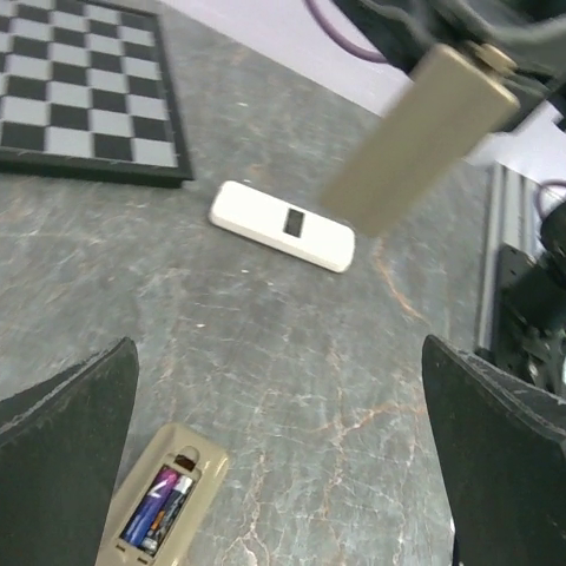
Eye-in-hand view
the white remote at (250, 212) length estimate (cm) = 13.5
